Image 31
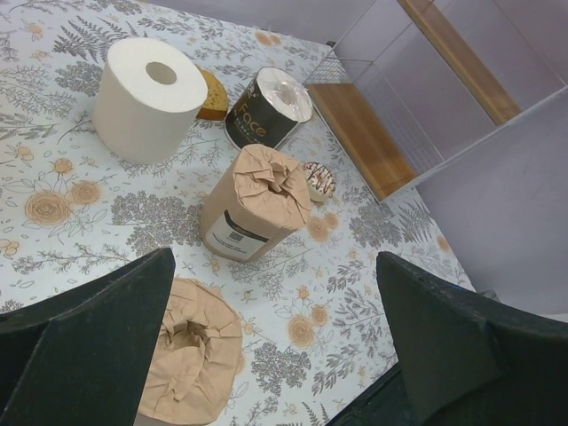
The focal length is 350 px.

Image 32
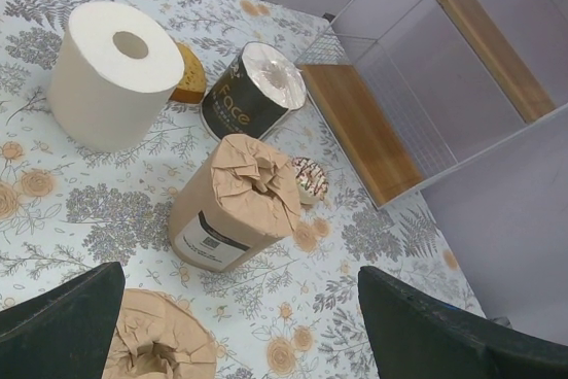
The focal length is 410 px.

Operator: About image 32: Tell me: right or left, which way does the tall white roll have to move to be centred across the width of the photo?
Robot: Right
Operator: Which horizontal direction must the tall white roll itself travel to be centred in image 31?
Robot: Right
